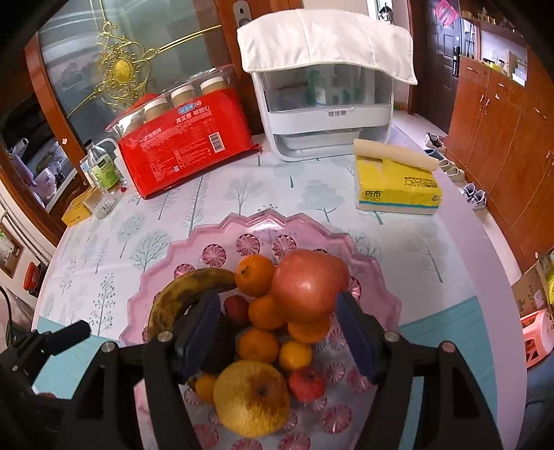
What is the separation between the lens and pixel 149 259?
0.317m

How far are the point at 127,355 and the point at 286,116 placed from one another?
361mm

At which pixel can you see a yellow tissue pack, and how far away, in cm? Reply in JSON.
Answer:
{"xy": [395, 183], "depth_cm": 25.5}

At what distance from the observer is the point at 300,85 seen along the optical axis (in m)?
0.279

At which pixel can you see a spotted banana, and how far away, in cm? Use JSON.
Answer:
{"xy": [180, 298], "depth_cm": 19.8}

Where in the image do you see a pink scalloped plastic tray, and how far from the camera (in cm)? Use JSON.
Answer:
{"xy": [222, 232], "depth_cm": 24.1}

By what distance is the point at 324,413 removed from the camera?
13.3 centimetres

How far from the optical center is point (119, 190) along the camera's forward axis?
50.8 cm

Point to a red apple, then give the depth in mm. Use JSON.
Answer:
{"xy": [308, 287], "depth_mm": 159}

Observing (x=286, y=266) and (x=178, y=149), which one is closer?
(x=286, y=266)

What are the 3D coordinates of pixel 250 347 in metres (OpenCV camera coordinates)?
(-0.026, 0.102, 0.178)

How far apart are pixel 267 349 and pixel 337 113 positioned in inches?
14.03

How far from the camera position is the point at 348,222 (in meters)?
0.294

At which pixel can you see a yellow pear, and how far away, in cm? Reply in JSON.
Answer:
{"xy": [253, 398], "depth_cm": 12.1}

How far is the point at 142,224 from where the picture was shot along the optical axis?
378mm

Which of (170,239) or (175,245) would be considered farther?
(170,239)

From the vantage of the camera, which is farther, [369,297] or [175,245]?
[175,245]

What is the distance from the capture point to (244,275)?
0.678 feet

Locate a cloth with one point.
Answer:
(326, 40)

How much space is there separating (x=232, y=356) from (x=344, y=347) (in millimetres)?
108

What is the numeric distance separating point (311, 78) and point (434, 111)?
283.6 cm

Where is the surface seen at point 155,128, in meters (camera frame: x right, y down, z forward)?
(-0.250, -0.224, 0.339)

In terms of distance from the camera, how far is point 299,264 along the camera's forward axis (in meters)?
0.169
